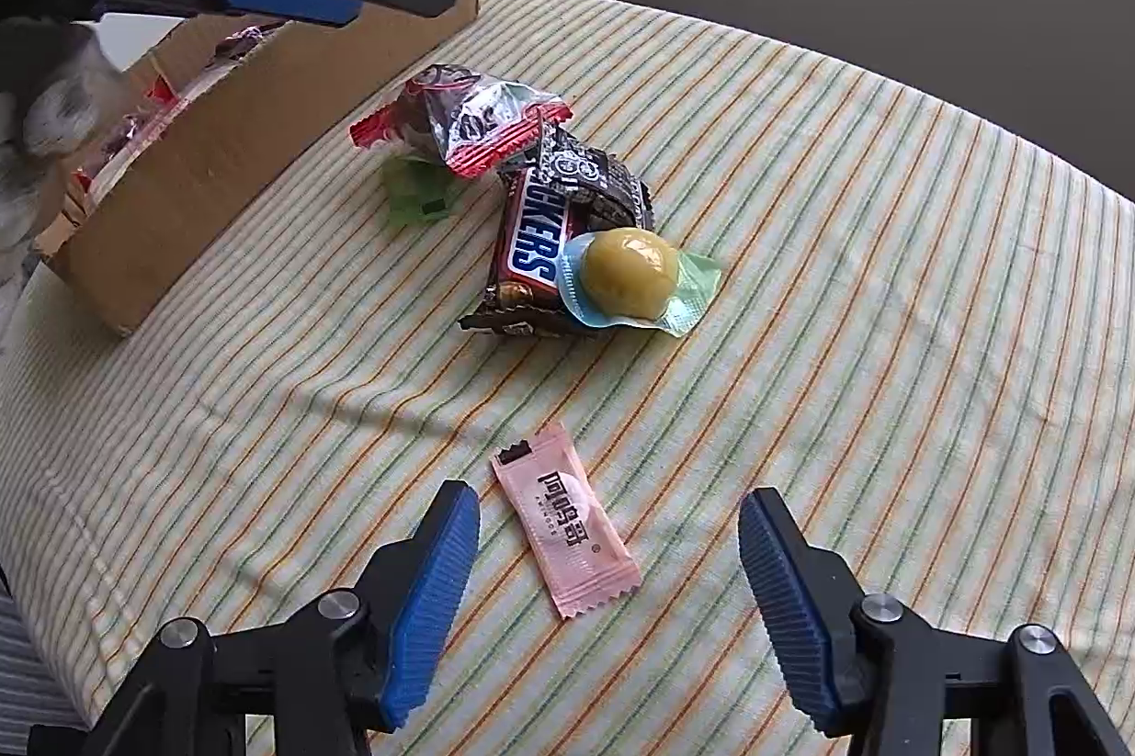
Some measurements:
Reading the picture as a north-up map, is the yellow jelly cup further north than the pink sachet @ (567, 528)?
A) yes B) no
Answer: A)
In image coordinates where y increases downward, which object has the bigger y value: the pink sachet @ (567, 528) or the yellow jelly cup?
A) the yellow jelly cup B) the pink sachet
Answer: B)
